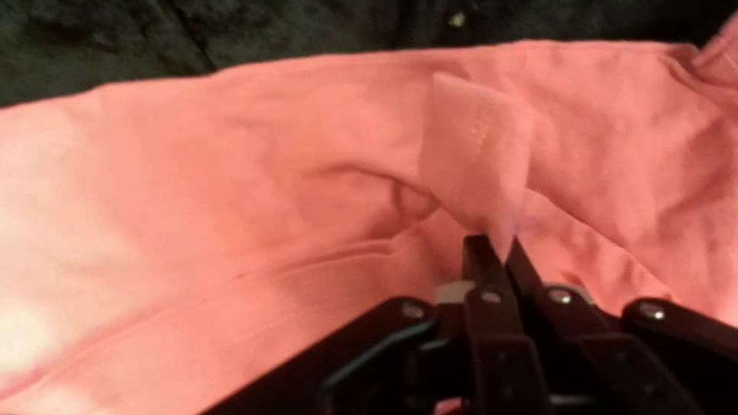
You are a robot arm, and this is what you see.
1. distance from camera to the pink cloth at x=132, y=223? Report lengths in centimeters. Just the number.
19.0
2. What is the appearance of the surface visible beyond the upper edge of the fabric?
The surface is very dark and has a mottled appearance.
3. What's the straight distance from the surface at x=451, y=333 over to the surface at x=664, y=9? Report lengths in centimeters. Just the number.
14.8
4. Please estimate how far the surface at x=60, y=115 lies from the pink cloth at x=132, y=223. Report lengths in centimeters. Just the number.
4.1
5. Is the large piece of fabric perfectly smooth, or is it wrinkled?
Wrinkled, with several creases
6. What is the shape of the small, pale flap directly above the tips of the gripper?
Roughly four-sided, tapering towards the bottom
